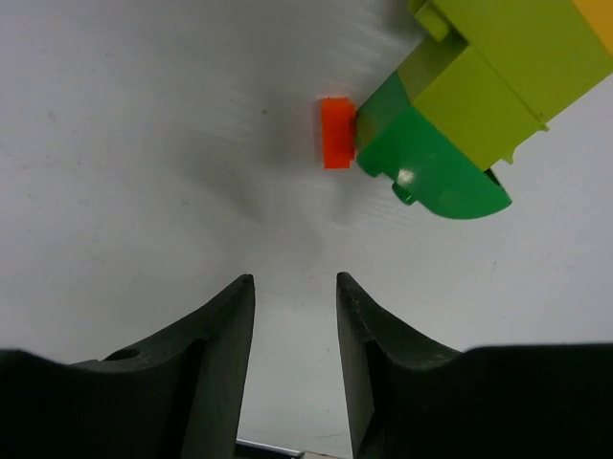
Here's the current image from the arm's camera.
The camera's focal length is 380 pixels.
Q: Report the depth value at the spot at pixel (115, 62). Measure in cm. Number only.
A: 12.5
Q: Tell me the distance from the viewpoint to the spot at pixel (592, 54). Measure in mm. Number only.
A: 86
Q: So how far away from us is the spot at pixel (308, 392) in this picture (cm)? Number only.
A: 25.8
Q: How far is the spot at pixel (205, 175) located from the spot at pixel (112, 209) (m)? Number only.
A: 0.049
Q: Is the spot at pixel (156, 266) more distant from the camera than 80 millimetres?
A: Yes.
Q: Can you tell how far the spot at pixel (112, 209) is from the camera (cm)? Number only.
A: 16.6
